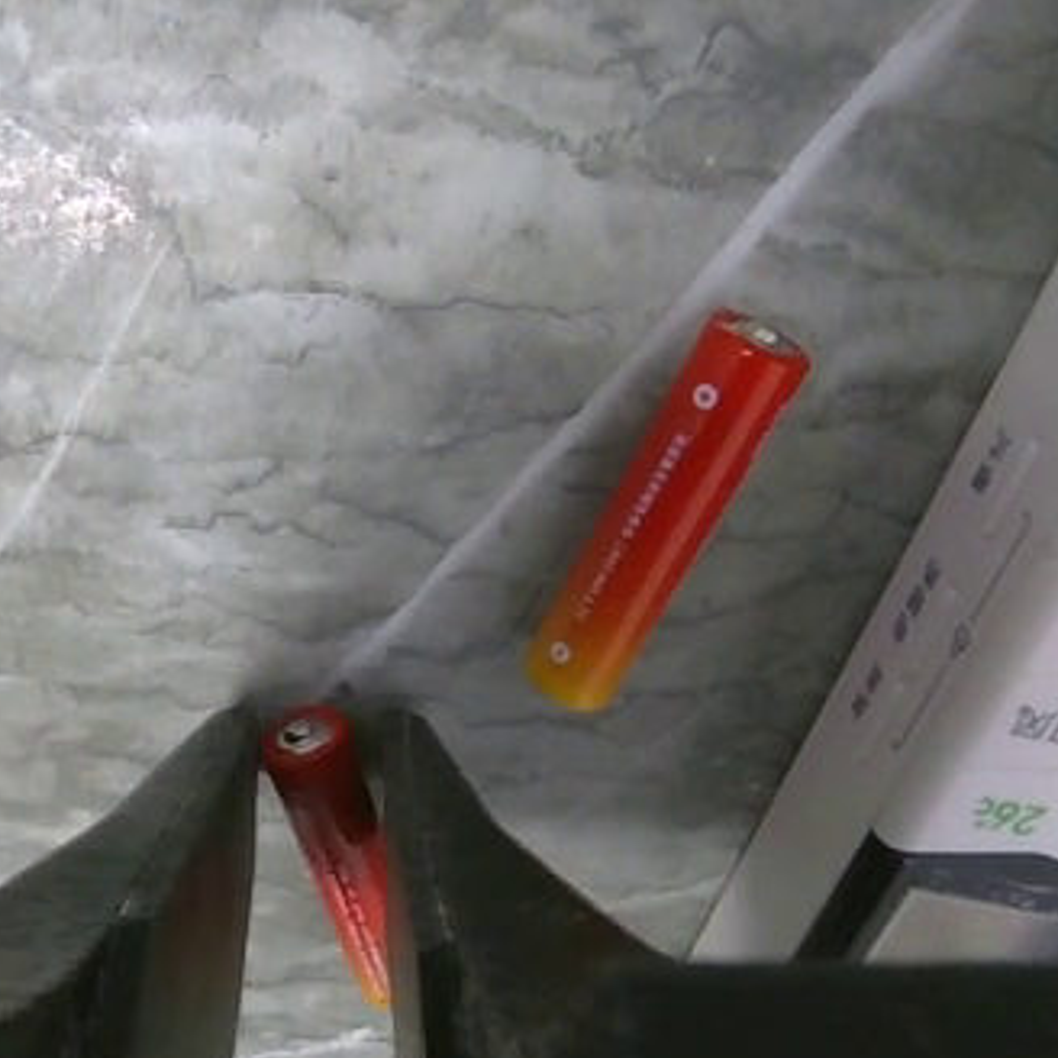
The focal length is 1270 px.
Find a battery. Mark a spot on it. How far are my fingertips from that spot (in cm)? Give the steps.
Where the fingertips would meet: at (314, 741), depth ≈ 14.9 cm
Battery: at (740, 372), depth ≈ 11.4 cm
Ahead = object depth - fingertip depth = 11.4 - 14.9 = -3.5 cm
Right of the fingertips ≈ 3.9 cm
Down from the fingertips ≈ -3.7 cm
Distance = √(ahead² + right² + down²) = √((-3.5)² + 3.9² + (-3.7)²) = 6.4 cm
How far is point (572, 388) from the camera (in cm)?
12.5
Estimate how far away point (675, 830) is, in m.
0.155
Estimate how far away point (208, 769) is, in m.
0.122
